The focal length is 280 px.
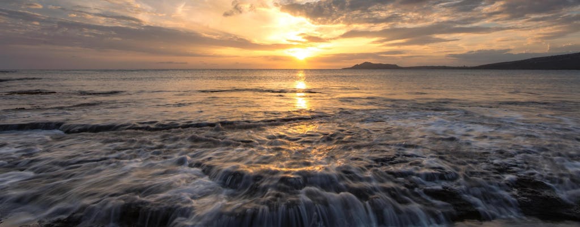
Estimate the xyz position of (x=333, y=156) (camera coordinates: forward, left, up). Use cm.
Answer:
(656, -105, -102)

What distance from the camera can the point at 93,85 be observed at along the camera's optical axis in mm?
33500

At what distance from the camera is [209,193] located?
4723 mm

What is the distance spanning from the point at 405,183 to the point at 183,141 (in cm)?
601

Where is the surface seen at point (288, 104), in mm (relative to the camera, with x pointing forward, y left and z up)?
(16719, 120, 533)

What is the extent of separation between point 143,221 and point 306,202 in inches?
95.1

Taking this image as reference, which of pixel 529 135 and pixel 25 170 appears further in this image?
pixel 529 135

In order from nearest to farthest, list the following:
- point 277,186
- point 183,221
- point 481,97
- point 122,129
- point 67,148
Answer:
point 183,221 → point 277,186 → point 67,148 → point 122,129 → point 481,97

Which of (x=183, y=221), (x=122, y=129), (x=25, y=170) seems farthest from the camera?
(x=122, y=129)

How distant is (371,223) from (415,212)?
76 cm

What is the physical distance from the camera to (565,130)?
9086 mm

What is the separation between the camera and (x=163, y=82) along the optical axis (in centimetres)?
4538

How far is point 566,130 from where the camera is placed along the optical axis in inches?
358

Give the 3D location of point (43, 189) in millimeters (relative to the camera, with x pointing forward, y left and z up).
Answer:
(4914, 4393, -1350)

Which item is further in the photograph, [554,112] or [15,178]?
[554,112]

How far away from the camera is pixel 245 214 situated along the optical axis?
13.3 feet

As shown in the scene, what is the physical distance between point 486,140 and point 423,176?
13.1 feet

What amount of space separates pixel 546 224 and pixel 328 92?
78.3 feet

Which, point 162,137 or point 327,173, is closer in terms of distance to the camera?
point 327,173

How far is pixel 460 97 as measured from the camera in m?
21.2

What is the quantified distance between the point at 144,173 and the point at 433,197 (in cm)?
543

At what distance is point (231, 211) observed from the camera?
4.12m

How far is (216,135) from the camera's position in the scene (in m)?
8.75
